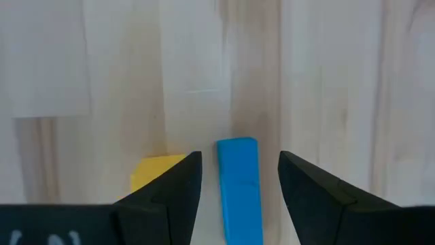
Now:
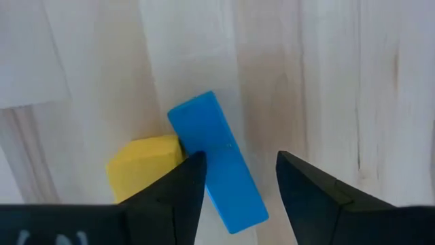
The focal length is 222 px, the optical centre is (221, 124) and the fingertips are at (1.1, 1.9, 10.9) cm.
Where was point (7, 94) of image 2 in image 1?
[36, 105]
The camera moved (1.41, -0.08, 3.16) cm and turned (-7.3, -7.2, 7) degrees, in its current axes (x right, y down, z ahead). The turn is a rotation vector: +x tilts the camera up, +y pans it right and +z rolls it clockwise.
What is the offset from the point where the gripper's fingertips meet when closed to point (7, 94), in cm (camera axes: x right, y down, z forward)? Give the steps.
Match in image 1: (36, 105)
Lens distortion: small
Corrected for the turn = (36, 105) rotated by (7.3, 7.2, -7) degrees = (75, 99)
Disparity in x = 75 - 7 = 68 px
Pixels from centre = 75 - 221 = -146 px
Depth = (focal length · move right - pixels from centre · move ahead) / disparity = (222 · 1.41 - (-146) · 3.16) / 68 = (313.02 - (-461.36)) / 68 = 774.38 / 68 = 11.4 cm
Right of the camera = (x - centre x) · depth / focal length = (7 - 221) · 11.4 / 222 = -11.0 cm
Down from the camera = (y - centre y) · depth / focal length = (94 - 124) · 11.4 / 222 = -1.5 cm
From the fingertips = (right, down, depth) - fingertips = (-11.0, -1.5, 11.4) - (1.1, 1.9, 10.9) = (-12.1, -3.4, 0.5) cm
Between the fingers? no
